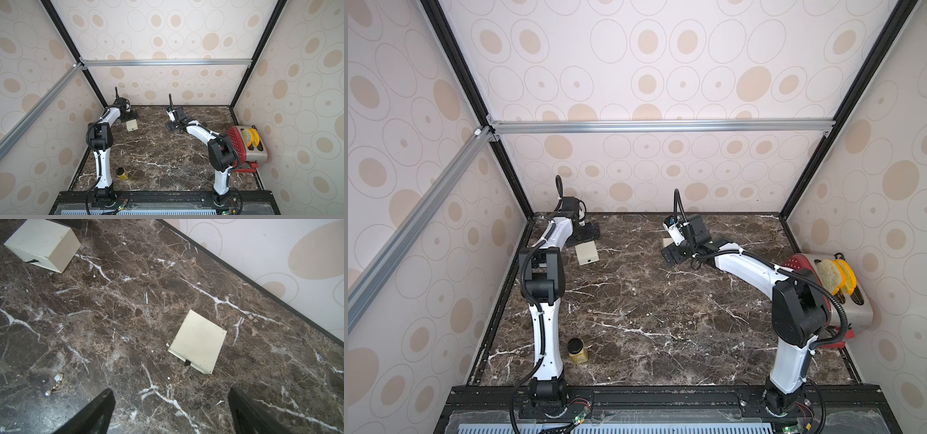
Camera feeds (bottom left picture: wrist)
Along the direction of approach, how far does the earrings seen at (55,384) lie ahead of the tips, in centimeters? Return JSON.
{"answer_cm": 7.0}
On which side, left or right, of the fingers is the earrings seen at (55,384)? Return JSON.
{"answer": "left"}
